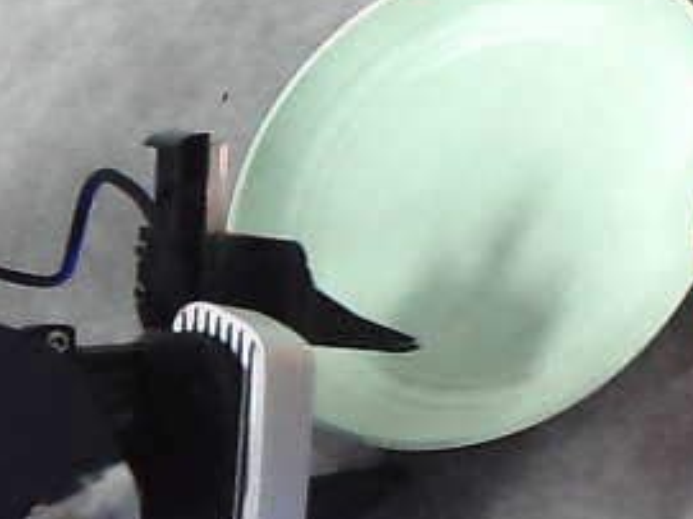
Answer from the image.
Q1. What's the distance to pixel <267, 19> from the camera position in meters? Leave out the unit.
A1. 0.535

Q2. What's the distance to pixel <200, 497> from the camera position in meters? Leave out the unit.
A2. 0.255

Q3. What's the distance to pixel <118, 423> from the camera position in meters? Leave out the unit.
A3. 0.267

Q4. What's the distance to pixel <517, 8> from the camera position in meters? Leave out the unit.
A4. 0.449

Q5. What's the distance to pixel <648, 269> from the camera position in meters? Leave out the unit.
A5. 0.377

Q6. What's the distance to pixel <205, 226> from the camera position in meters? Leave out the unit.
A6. 0.311

